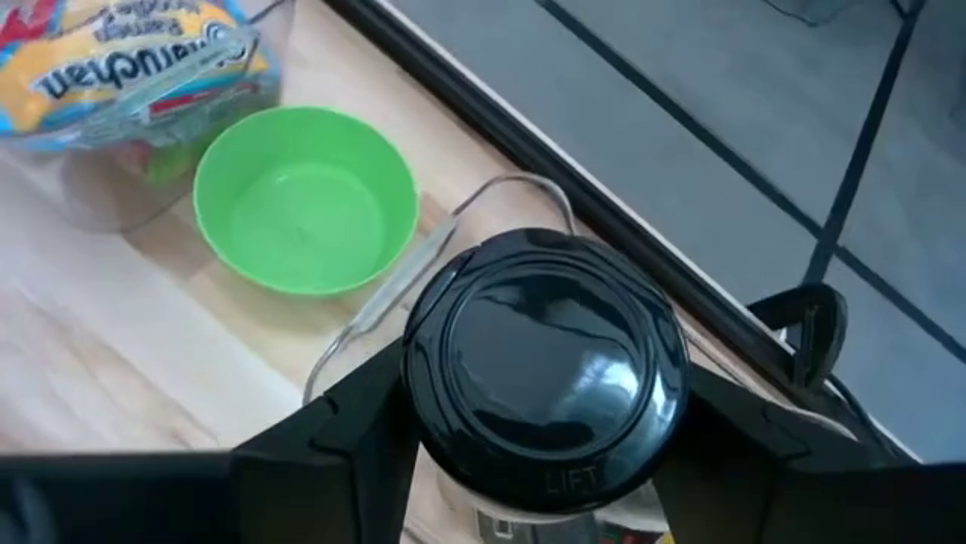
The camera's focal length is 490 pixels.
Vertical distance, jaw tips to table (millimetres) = 202
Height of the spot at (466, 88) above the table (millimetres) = 15
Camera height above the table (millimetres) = 301
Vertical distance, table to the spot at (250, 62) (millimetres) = 68
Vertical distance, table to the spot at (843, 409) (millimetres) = 28
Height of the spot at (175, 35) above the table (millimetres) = 87
